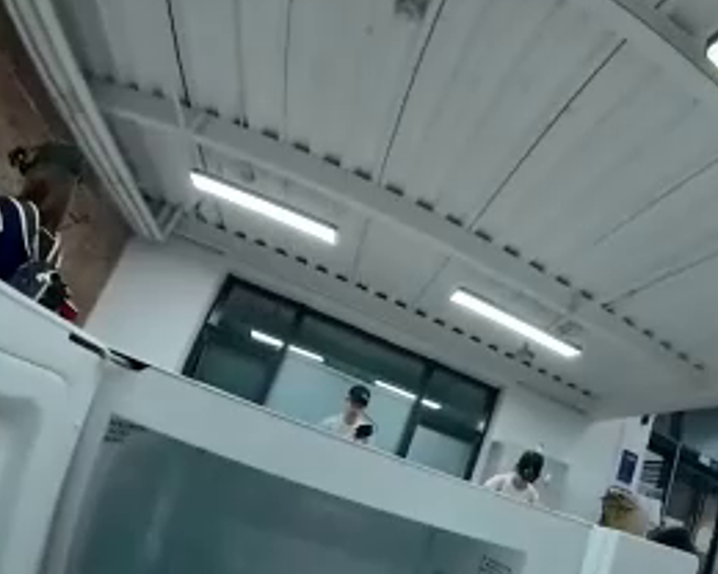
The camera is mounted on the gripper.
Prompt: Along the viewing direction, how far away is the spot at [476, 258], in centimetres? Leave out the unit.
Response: 327.8

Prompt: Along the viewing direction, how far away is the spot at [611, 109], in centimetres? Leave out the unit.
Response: 191.3

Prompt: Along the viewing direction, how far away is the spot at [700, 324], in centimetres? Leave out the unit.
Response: 269.5

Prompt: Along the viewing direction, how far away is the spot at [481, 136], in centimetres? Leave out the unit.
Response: 251.2

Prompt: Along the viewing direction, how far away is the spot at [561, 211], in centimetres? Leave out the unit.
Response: 265.9

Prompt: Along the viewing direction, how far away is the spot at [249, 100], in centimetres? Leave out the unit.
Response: 305.3

